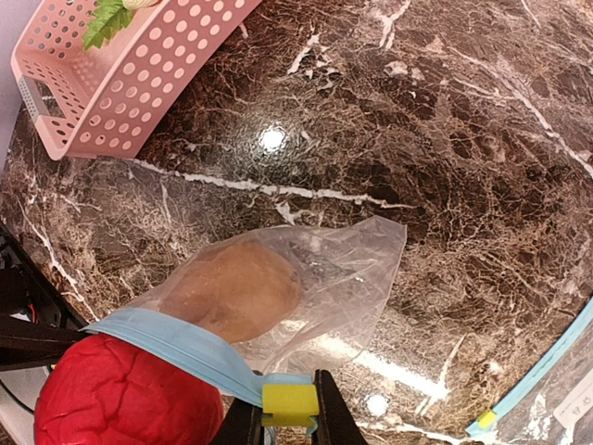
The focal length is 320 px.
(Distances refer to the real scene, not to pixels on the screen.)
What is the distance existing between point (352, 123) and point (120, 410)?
0.670 ft

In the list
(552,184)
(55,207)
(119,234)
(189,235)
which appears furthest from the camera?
(55,207)

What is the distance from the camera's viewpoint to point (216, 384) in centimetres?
7.2

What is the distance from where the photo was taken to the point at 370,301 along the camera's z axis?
0.673ft

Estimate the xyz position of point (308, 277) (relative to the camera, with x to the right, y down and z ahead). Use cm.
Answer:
(1.4, 3.7, 21.5)

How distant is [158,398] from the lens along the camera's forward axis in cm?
7.5

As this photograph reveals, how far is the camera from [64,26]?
25.0 cm

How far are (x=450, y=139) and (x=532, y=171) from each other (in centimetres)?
6.4

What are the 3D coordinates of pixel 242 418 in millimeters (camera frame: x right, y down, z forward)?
(-11, 47, 65)

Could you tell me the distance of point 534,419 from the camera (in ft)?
0.539

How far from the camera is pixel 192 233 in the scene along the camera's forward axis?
0.245 m

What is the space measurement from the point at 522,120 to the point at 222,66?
233 millimetres

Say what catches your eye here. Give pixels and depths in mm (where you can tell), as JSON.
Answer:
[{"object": "tabletop", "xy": [463, 139], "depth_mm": 186}, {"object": "blue zipper strip", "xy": [171, 346], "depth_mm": 75}, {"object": "clear zip-top plastic bag", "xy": [343, 264]}, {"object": "yellow slider", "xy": [289, 404], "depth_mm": 71}, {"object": "bun", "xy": [236, 290]}, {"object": "basket", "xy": [131, 69], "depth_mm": 182}]

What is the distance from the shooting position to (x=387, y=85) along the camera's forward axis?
0.654 feet

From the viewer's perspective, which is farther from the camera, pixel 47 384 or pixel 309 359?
pixel 309 359

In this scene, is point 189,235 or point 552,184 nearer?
point 552,184

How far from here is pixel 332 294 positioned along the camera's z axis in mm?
211

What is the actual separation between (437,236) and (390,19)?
0.535 ft
